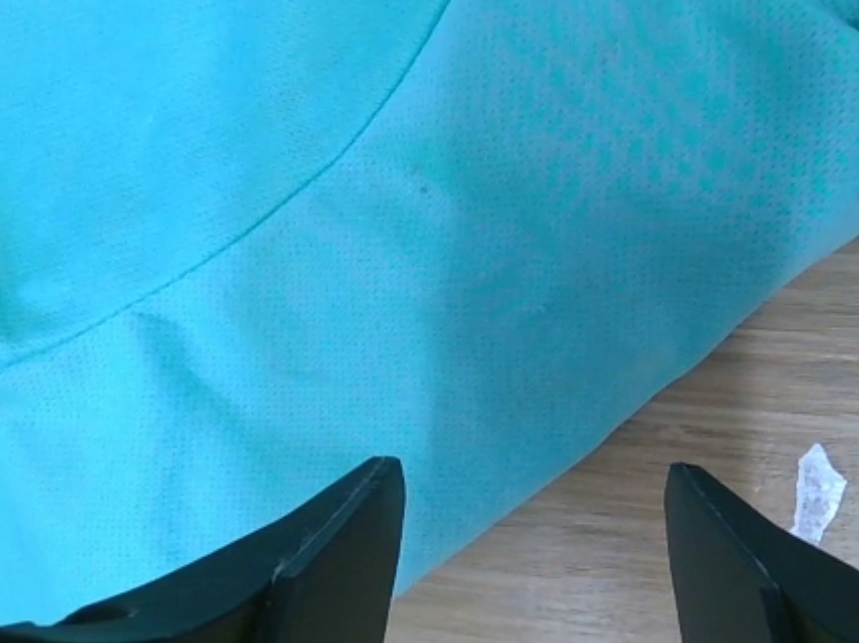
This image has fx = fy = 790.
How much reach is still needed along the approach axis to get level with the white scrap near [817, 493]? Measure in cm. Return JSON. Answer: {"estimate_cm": 1.1}
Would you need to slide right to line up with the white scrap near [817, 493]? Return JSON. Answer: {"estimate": true}
